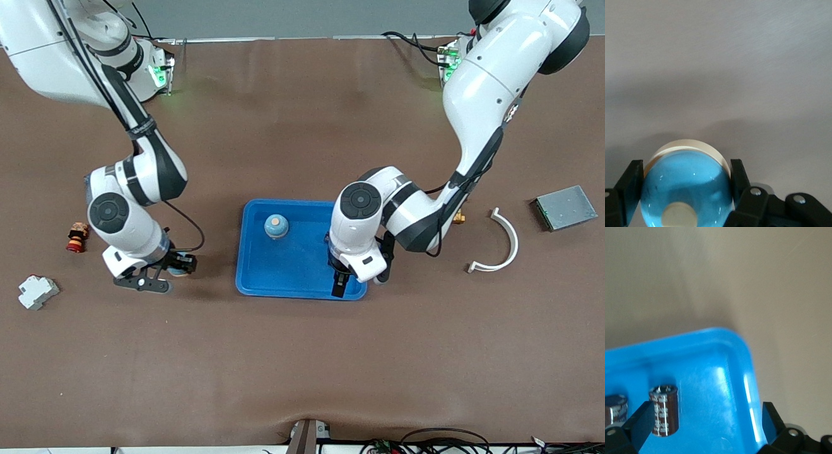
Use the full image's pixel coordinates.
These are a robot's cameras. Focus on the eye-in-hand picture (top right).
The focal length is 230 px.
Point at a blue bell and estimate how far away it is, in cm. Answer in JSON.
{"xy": [685, 188], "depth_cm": 12.2}
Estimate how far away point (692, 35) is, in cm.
20.1
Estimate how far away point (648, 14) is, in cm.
20.0
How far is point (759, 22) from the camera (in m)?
0.198
